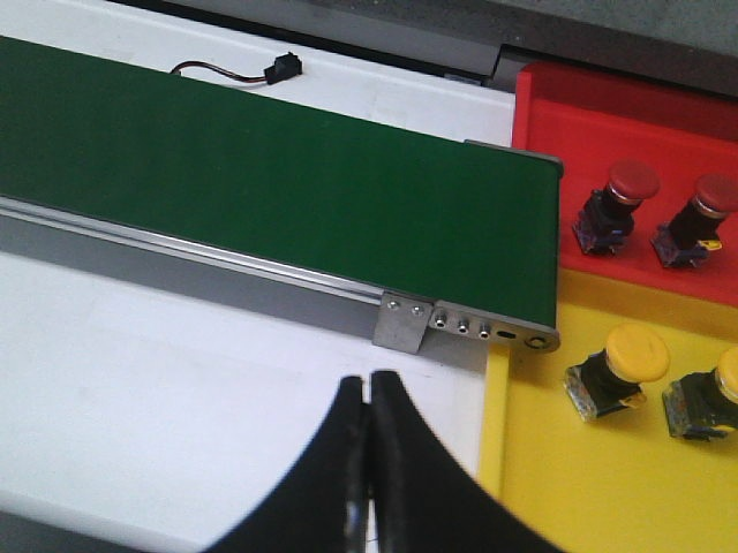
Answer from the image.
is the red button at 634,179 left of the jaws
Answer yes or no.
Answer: No
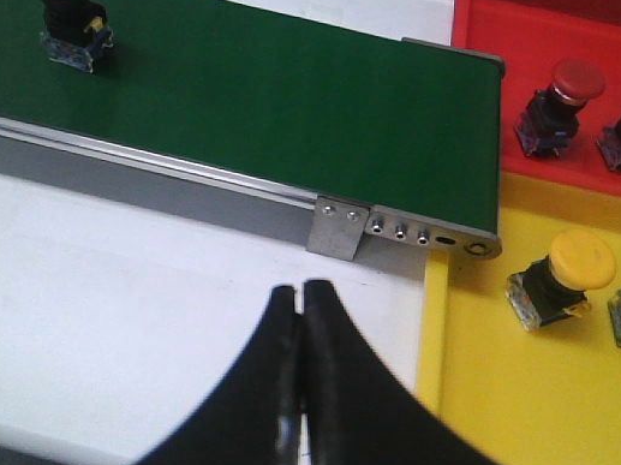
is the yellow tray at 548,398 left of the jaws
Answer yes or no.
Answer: No
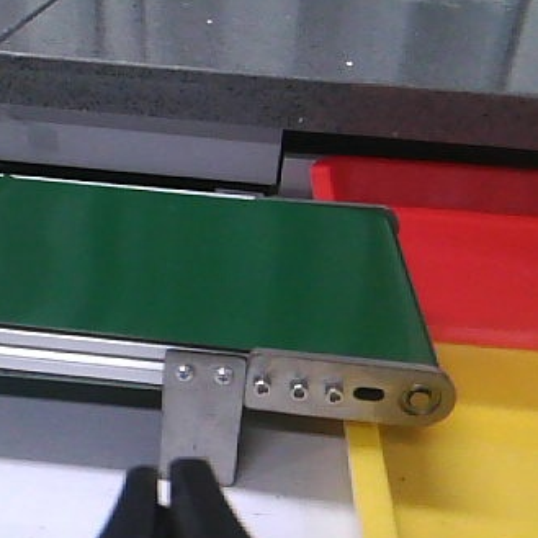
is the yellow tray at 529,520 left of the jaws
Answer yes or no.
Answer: No
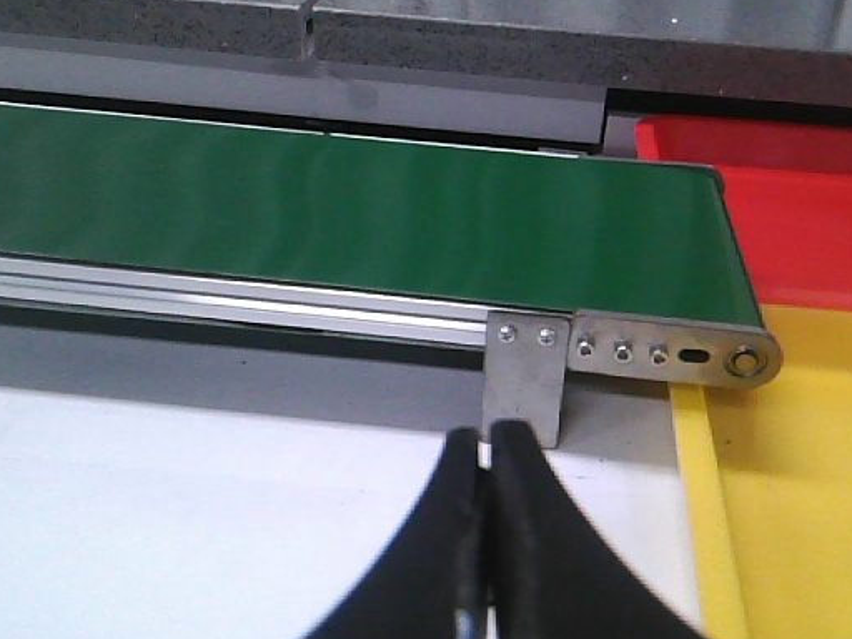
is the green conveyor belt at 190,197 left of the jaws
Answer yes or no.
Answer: Yes
